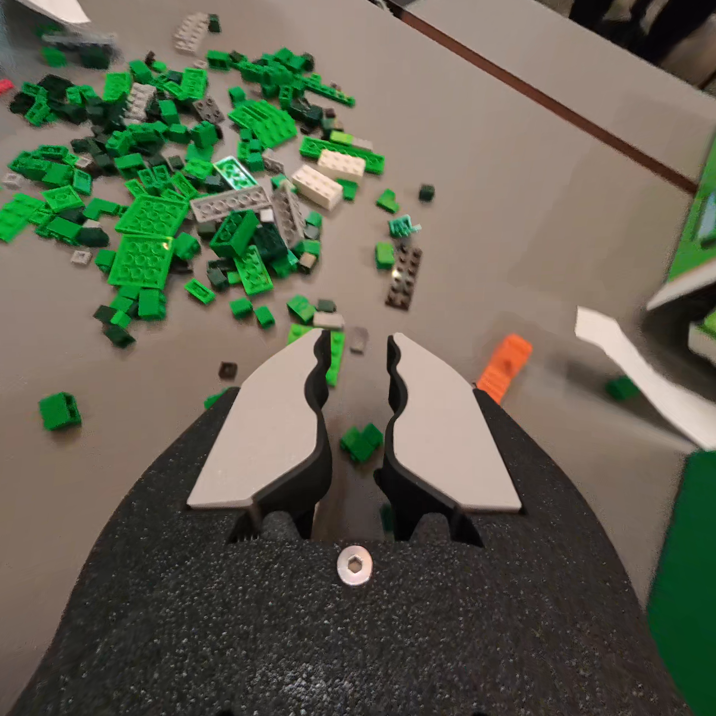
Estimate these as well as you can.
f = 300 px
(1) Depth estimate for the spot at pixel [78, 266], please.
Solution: about 17.7 cm
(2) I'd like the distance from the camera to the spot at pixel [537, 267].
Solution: about 21.7 cm
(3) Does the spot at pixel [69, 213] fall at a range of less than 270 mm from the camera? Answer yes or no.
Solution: yes
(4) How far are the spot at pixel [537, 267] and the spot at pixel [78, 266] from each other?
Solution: about 29.8 cm
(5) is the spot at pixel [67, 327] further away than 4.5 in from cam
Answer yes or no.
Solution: yes
